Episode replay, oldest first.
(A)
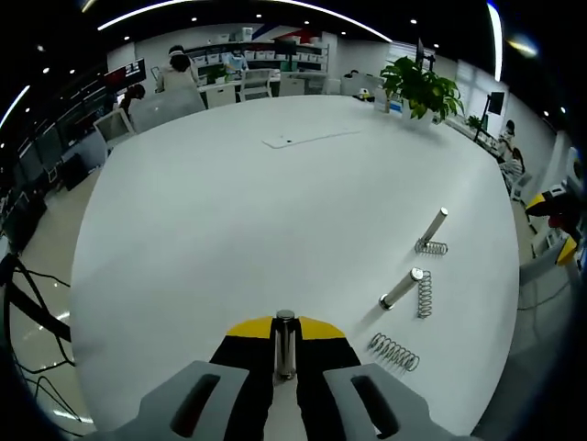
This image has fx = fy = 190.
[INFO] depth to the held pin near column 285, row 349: 11 cm
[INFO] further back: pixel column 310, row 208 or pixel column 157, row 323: pixel column 310, row 208
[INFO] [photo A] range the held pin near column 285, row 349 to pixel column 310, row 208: 18 cm
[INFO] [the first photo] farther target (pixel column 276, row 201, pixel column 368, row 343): pixel column 276, row 201
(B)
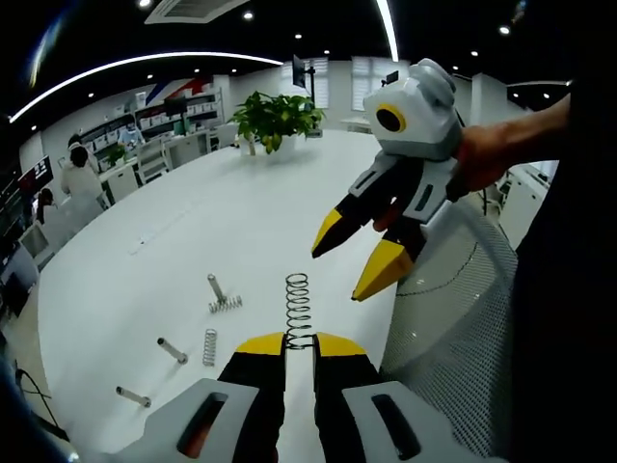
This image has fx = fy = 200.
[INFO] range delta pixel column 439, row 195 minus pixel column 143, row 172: -195 cm
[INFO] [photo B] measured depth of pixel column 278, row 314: 28 cm
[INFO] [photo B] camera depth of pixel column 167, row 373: 19 cm
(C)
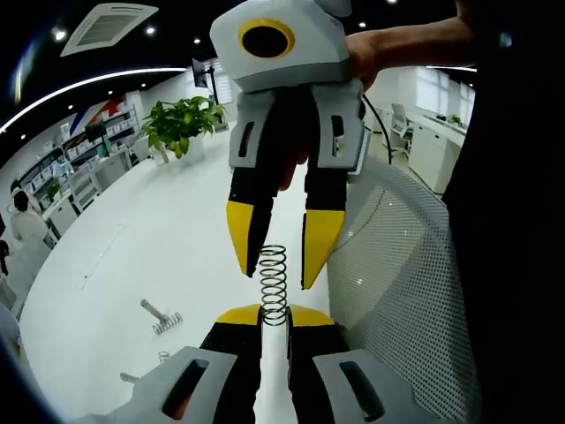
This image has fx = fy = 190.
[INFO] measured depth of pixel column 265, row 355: 19 cm
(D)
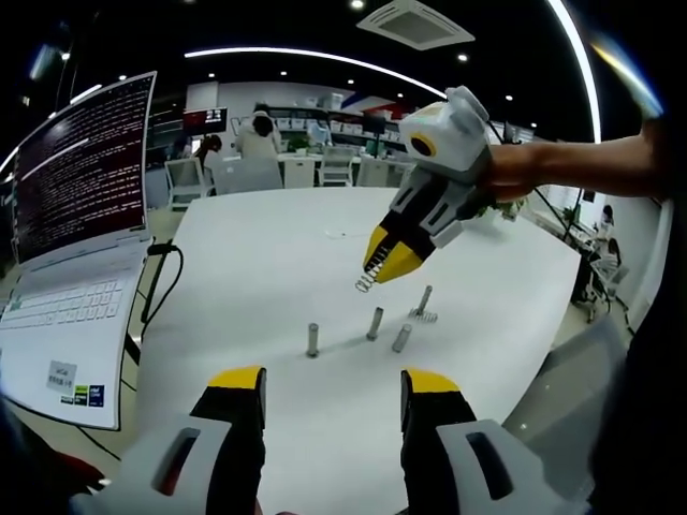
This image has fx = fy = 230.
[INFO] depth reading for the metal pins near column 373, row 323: 32 cm
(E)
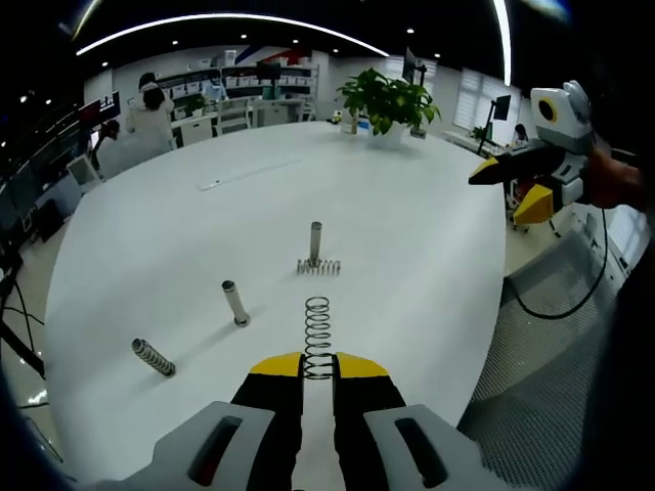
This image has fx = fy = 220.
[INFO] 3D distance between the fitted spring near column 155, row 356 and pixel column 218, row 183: 41 cm
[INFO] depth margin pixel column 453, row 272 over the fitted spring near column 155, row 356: 15 cm
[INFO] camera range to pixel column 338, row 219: 35 cm
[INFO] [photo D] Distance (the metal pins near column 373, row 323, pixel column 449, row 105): 28 cm
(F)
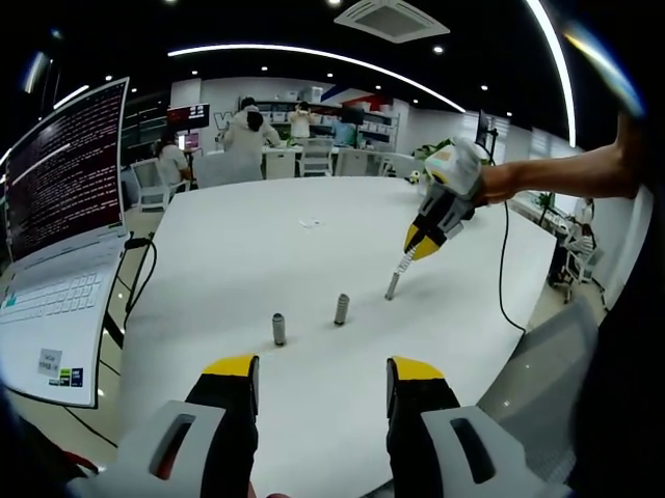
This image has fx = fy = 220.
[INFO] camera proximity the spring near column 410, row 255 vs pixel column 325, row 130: the spring near column 410, row 255
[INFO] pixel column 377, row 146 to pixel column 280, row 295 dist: 687 cm
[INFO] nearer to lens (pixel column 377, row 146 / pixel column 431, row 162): pixel column 431, row 162
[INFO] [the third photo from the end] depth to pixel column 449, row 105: 14 cm
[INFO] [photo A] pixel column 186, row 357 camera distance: 13 cm
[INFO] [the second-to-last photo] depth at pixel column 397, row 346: 20 cm
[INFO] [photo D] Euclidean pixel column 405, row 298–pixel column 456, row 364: 17 cm
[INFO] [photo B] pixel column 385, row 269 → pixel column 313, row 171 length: 68 cm
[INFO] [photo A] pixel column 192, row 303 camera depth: 16 cm
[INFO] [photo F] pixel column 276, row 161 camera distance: 276 cm
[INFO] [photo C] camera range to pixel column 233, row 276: 29 cm
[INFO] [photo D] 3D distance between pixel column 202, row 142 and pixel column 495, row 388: 286 cm
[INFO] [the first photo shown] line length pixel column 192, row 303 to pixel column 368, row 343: 17 cm
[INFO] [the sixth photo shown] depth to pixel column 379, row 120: 571 cm
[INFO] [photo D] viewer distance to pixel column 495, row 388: 25 cm
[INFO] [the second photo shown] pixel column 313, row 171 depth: 75 cm
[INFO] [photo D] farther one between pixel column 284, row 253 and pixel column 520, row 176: pixel column 284, row 253
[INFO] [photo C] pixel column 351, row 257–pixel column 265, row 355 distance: 19 cm
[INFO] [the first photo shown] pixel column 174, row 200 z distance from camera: 26 cm
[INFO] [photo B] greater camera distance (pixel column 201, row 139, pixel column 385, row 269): pixel column 201, row 139
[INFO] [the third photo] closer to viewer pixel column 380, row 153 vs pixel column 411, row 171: pixel column 411, row 171
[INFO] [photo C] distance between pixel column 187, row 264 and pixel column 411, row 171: 287 cm
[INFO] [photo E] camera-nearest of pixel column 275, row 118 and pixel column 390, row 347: pixel column 390, row 347
